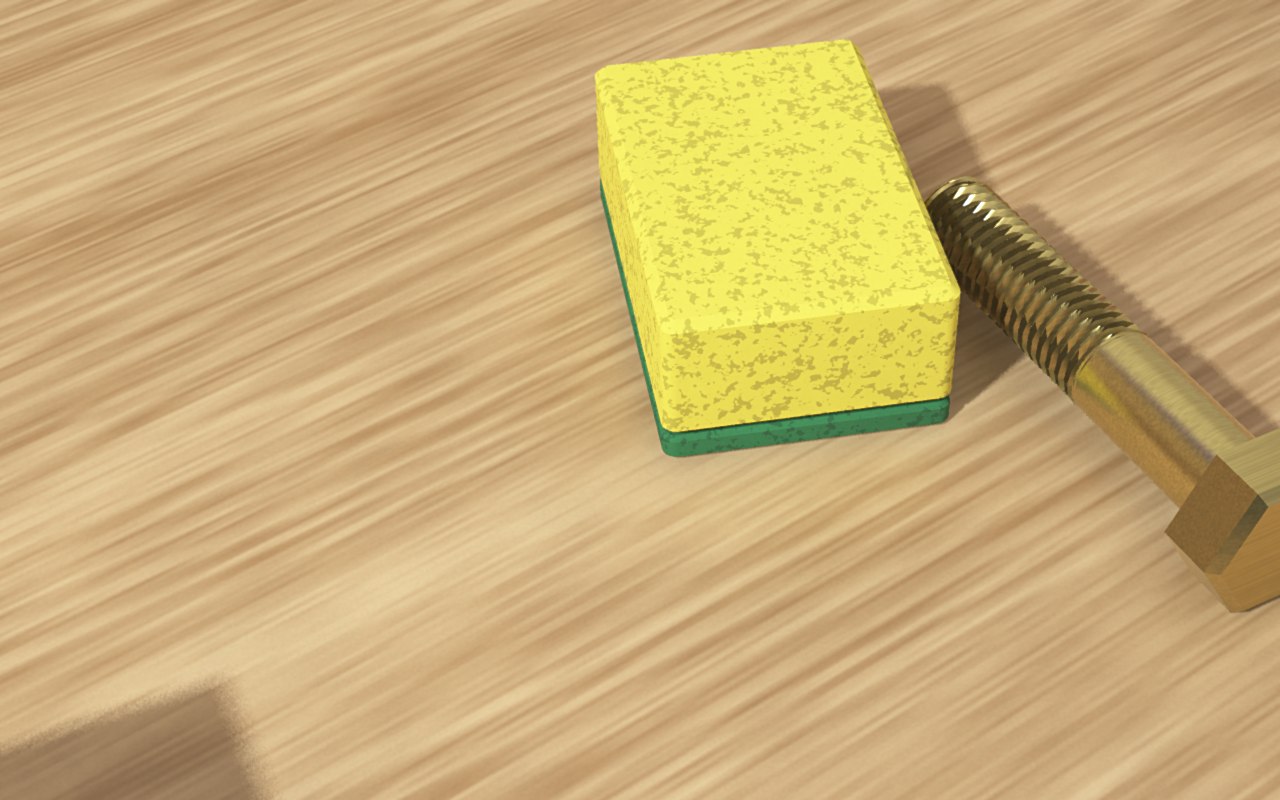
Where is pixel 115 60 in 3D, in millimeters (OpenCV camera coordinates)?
(-131, -85, 559)

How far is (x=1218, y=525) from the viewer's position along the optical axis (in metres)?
0.399

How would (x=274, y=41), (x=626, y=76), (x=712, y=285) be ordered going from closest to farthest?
(x=712, y=285), (x=626, y=76), (x=274, y=41)

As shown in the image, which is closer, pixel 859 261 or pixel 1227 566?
pixel 1227 566

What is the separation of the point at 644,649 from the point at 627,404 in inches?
2.63

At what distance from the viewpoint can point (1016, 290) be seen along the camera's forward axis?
0.452m

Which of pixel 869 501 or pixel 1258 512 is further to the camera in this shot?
pixel 869 501

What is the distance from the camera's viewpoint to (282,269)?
496 millimetres

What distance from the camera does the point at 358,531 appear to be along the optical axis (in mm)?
436

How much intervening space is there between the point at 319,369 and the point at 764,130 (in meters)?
0.107

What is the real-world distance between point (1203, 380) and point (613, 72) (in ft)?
0.466

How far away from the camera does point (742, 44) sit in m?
0.558

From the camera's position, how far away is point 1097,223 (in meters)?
0.501

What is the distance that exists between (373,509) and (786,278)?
0.093 metres

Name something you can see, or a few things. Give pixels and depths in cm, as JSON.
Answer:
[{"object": "sponge", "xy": [772, 249], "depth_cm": 44.0}]

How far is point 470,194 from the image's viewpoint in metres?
0.515

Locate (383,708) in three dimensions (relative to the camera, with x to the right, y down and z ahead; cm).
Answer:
(-4.6, 5.6, 40.3)

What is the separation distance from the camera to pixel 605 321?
48.0 cm
